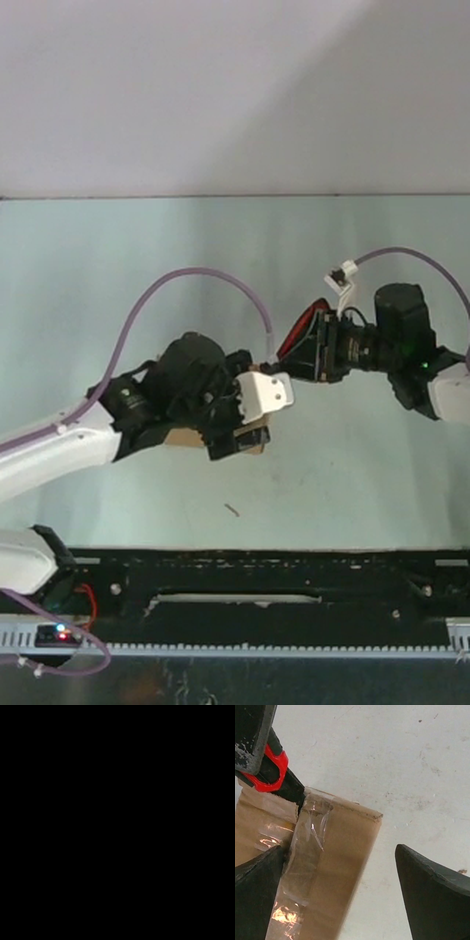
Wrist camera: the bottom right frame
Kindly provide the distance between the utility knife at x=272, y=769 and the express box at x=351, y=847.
0.069 m
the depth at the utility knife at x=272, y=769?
0.119 m
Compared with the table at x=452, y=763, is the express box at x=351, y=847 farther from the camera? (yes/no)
no
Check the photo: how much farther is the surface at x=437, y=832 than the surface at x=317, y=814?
0.093 m
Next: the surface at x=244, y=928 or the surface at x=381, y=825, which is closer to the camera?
the surface at x=244, y=928
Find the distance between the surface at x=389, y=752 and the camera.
0.238 m
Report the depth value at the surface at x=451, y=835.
0.231 m
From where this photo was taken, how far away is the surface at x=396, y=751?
0.236 m
